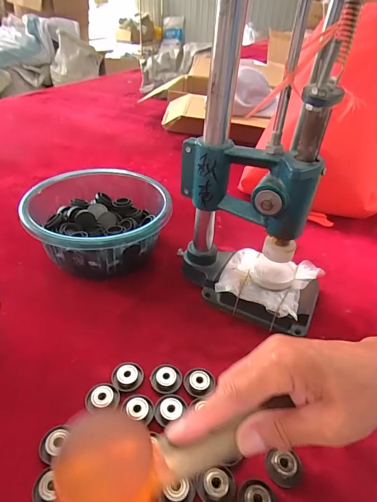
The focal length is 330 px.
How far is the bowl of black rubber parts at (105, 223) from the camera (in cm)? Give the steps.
Edge pixels: (18, 216), (171, 216)
Real span ≈ 23.9 cm
Span in pixels = 171 - 18 = 153 px
Depth = focal length · real span / span in pixels = 330 · 23.9 / 153 = 51.5 cm
